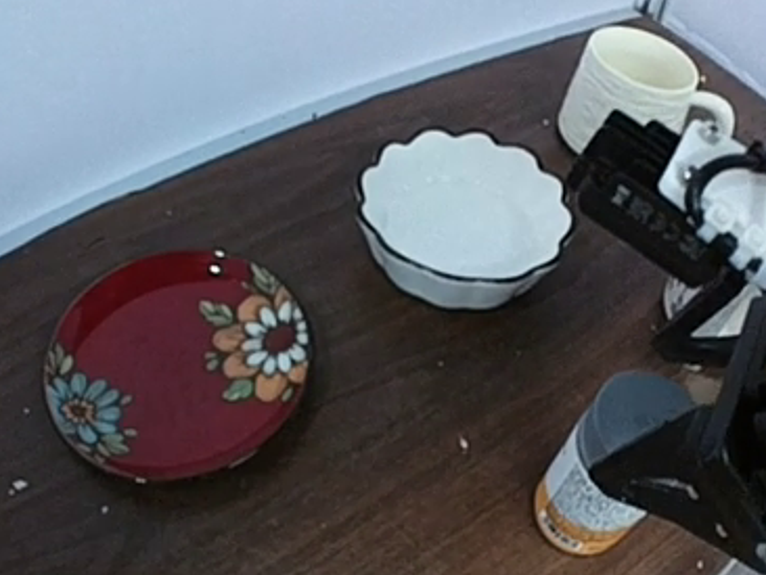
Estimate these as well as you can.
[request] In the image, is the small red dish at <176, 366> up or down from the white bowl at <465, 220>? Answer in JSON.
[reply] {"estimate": "down"}
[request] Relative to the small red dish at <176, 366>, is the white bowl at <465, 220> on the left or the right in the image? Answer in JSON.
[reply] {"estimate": "right"}
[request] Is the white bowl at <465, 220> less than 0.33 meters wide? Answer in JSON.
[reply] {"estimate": true}
